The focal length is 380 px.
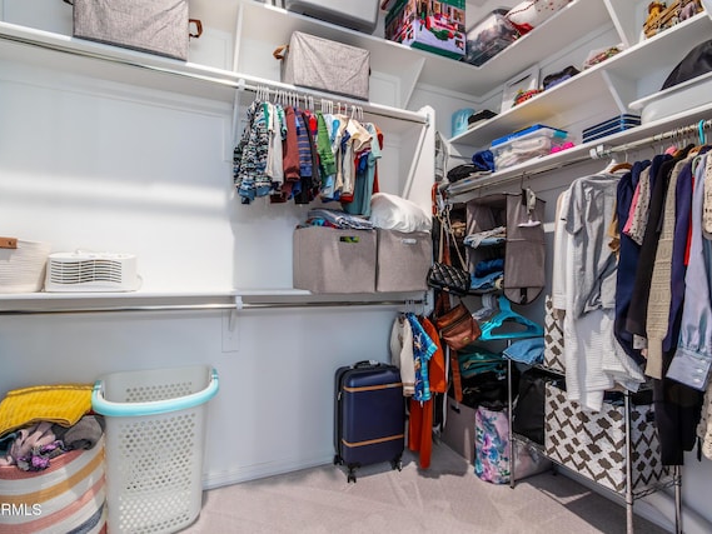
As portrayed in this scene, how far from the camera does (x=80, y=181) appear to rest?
1.75 metres

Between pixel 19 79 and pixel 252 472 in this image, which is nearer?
pixel 19 79

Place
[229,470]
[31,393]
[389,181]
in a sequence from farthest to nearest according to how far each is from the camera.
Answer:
[389,181], [229,470], [31,393]

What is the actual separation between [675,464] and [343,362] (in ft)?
5.00

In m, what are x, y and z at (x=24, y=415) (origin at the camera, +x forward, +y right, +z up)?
(1.39, -1.24, -0.56)

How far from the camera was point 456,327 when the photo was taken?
2175 mm

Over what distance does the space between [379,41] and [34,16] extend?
1.64 metres

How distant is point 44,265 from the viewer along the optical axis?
1.55 m

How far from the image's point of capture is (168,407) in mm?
1522

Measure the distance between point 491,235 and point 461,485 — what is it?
134 cm

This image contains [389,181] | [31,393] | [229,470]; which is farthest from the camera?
[389,181]

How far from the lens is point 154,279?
187 centimetres

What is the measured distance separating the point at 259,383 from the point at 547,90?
2.17 m

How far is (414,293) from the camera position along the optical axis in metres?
2.37

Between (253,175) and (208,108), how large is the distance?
0.62 metres

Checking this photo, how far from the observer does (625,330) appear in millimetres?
1366

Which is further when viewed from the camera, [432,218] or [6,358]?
[432,218]

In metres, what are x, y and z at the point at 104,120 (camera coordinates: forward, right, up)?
(1.79, -1.20, 0.70)

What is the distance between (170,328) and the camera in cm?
190

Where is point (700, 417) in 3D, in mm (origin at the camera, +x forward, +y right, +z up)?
(1310, 1182, -516)

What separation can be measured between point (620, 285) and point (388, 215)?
3.39ft

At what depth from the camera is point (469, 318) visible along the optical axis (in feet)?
7.18
